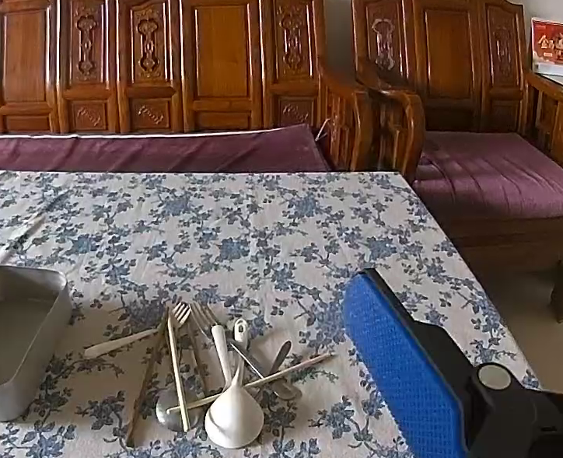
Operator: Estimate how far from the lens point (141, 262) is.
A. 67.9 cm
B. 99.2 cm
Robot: A. 67.9 cm
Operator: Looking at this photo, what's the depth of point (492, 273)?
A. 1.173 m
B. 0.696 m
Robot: A. 1.173 m
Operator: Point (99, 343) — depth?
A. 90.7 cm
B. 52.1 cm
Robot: B. 52.1 cm
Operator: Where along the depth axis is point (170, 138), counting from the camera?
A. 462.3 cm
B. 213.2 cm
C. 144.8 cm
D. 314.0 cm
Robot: C. 144.8 cm
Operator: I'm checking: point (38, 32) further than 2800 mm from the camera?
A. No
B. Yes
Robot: A. No
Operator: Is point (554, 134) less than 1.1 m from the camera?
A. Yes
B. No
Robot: B. No
